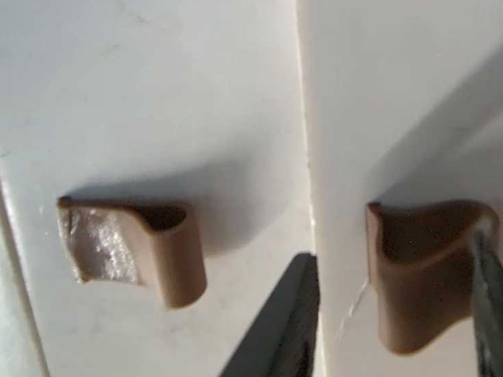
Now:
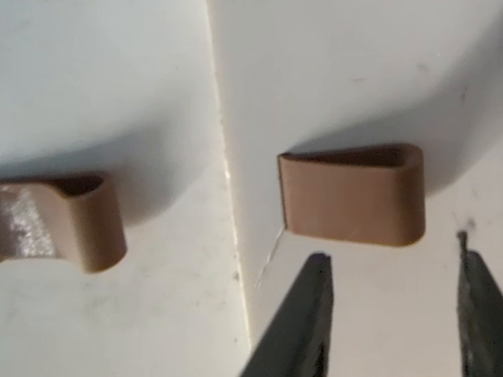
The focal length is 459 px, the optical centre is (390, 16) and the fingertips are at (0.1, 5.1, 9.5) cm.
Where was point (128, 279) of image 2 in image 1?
[206, 309]
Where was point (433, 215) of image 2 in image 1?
out of view
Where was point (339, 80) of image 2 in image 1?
[437, 128]
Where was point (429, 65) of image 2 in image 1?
out of view
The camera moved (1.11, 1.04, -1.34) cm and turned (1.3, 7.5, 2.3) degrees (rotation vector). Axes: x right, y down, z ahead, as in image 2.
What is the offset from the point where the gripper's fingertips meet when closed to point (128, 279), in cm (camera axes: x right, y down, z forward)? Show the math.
Same point in image 1: (206, 309)
Lens distortion: small
Without the rotation = (206, 309) rotated by (-1.3, -7.5, -2.3) degrees = (142, 352)
Disparity in y = 352 − 279 = 73 px
Pixels from centre = 352 − 16 = 336 px
Depth = (focal length × move down − pixels from centre × move ahead) ÷ disparity = (459 × 1.04 − 336 × (-1.34)) ÷ 73 = (477.36 − (-450.24)) ÷ 73 = 927.6 ÷ 73 = 12.7 cm
Right of the camera ≈ -7.3 cm
Down from the camera ≈ 6.8 cm
From the fingertips = (right, down, depth) − fingertips = (-7.3, 6.8, 12.7) − (0.1, 5.1, 9.5) = (-7.4, 1.7, 3.2) cm
Between the fingers? no
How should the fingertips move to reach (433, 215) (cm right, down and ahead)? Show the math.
Same point in image 1: out of view, so can't triangulate
Depth ≈ 12.5 cm
Right of the camera ≈ 1.2 cm
Down from the camera ≈ 5.1 cm
From the fingertips = (right, down, depth) − fingertips = (1.2, 5.1, 12.5) − (0.1, 5.1, 9.5) = (1.1, 0.0, 3.0) cm
Between the fingers? no
